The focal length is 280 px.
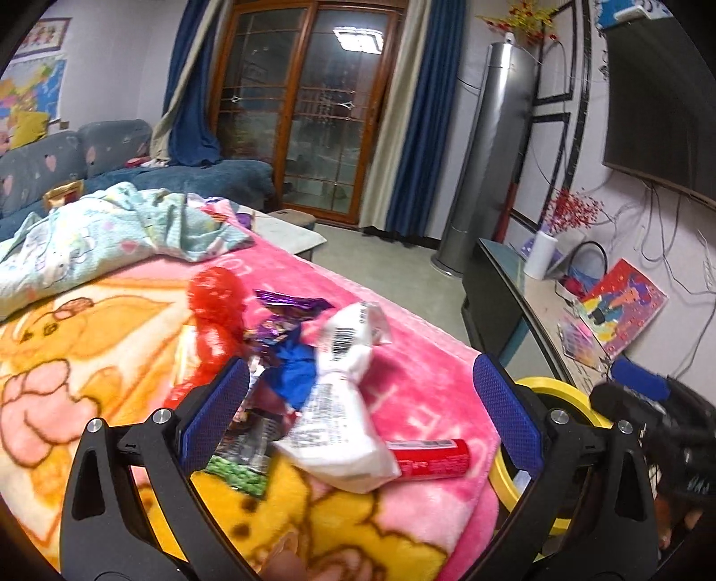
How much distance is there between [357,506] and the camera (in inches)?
6.00

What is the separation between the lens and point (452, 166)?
196.3cm

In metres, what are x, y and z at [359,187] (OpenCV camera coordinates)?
(0.016, -0.847, 2.287)

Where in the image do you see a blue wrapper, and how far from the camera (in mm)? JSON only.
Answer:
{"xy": [291, 369], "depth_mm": 214}

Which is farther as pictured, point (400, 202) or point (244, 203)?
point (400, 202)

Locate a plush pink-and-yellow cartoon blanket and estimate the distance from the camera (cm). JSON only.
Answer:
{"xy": [403, 353], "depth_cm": 31.4}

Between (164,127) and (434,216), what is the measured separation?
2.471 meters

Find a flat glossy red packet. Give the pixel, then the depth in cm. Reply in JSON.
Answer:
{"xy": [428, 458], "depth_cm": 17.1}

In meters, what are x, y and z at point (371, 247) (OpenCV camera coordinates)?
(0.107, -0.288, 2.108)

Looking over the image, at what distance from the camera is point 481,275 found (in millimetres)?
1227

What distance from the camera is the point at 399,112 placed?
1724 mm

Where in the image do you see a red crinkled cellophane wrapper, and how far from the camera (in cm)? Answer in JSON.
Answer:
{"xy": [215, 322], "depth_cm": 19.2}

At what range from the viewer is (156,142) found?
166.1 centimetres

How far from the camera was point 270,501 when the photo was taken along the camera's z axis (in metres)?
0.143

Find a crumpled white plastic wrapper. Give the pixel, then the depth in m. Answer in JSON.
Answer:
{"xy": [343, 398], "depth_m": 0.176}

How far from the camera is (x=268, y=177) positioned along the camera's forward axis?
2.126m

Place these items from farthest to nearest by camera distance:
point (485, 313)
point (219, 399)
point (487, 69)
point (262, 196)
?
point (262, 196) > point (487, 69) > point (485, 313) > point (219, 399)

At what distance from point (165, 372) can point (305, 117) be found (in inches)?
99.60

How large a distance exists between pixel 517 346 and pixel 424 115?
66.38 inches

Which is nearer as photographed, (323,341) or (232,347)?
(232,347)

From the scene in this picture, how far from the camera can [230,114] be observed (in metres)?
2.112

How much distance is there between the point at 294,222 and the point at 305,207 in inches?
37.64
